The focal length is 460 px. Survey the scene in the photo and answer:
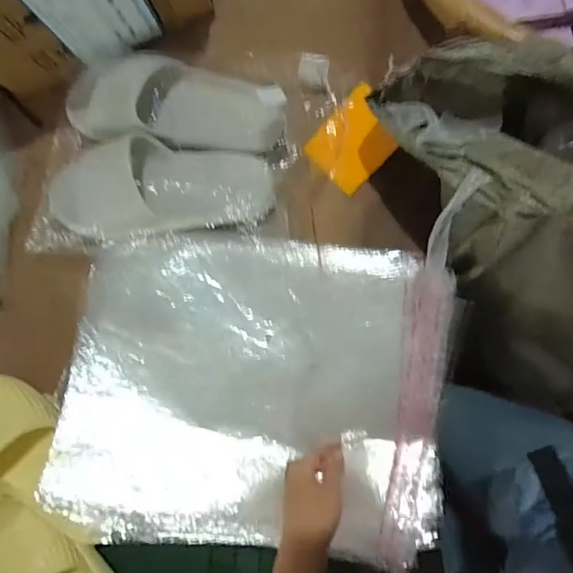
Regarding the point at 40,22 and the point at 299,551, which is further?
the point at 40,22

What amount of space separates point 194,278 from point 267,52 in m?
0.282

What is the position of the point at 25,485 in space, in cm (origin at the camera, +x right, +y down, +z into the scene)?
(-29.1, 22.2, 51.4)

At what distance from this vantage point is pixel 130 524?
19.28 inches

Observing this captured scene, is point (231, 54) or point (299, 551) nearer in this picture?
point (299, 551)

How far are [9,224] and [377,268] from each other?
455 mm

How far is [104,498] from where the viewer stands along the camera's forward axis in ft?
1.559

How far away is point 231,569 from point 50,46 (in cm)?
63.3

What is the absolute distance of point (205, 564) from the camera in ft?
1.746

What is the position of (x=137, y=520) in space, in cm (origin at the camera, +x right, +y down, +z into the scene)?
(-15.8, 24.8, 48.8)

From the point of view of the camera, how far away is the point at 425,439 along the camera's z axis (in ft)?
1.667

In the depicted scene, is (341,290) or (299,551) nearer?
(299,551)

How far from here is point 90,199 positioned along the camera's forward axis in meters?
0.533

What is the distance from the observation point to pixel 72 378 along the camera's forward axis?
1.680ft

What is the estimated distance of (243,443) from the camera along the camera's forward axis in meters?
0.522

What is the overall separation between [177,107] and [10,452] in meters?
0.430

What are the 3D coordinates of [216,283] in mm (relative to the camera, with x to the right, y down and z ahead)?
(-80, -4, 524)

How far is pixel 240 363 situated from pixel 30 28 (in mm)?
429

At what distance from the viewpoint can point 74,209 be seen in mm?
538

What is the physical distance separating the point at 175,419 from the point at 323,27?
1.622ft

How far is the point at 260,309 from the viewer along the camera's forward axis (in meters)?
0.522
